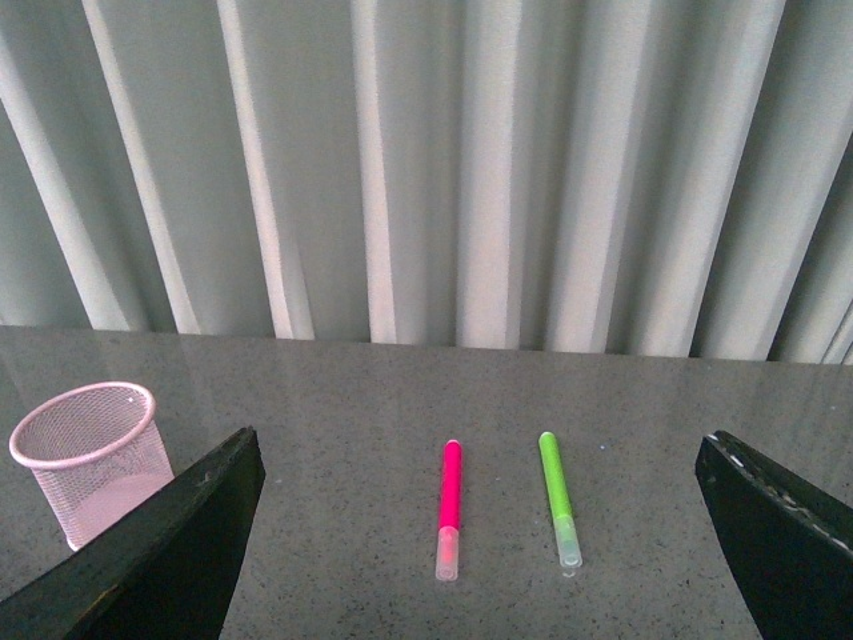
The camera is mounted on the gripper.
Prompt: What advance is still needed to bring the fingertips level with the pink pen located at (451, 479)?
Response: Around 0.248 metres

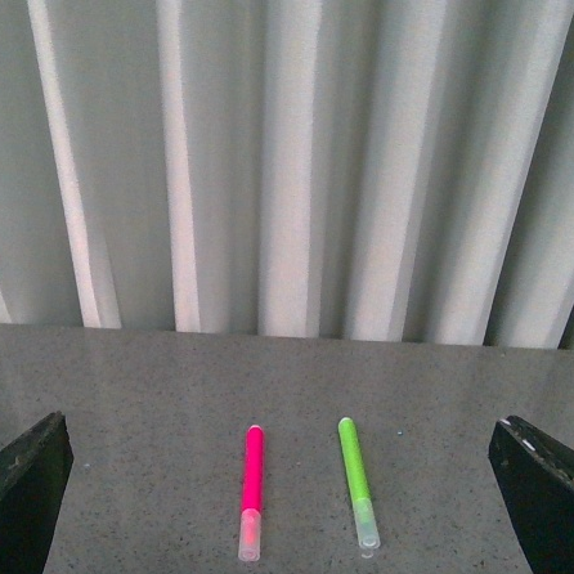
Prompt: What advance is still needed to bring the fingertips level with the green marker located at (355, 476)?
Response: Around 0.229 metres

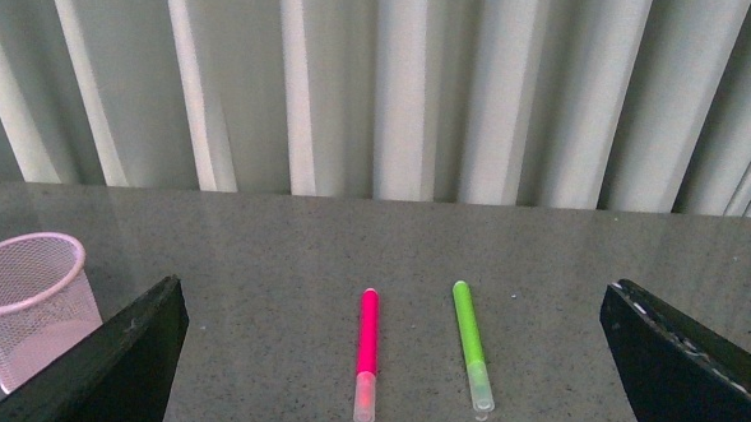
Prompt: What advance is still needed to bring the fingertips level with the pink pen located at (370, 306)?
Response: Around 0.270 metres

